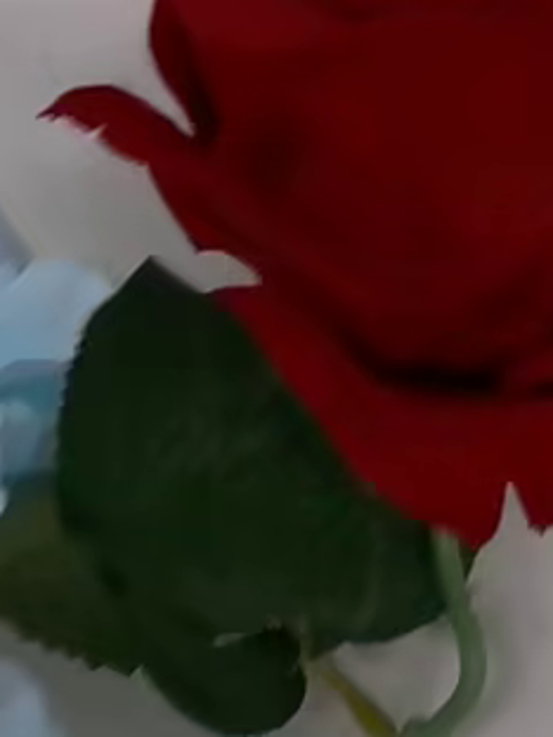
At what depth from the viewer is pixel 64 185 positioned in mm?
172

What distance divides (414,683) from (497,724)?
16 millimetres

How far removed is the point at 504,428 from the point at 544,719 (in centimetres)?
8.9

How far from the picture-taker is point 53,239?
6.89 inches

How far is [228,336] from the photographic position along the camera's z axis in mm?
106

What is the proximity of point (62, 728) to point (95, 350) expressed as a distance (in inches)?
4.84

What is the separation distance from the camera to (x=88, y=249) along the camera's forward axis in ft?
0.57

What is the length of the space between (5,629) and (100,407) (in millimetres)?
109

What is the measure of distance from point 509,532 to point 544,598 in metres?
0.01

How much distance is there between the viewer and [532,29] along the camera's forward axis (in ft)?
0.27

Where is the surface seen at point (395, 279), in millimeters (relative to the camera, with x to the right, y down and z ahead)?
(12, -9, 89)

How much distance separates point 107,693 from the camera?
0.19m

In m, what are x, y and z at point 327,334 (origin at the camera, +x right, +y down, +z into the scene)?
(0.005, -0.003, 0.092)

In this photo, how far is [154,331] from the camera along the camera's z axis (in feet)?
0.35

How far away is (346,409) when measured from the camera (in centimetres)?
9.0

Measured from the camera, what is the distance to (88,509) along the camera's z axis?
0.12m

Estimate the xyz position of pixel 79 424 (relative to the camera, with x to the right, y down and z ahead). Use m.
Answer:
(-0.023, 0.006, 0.112)
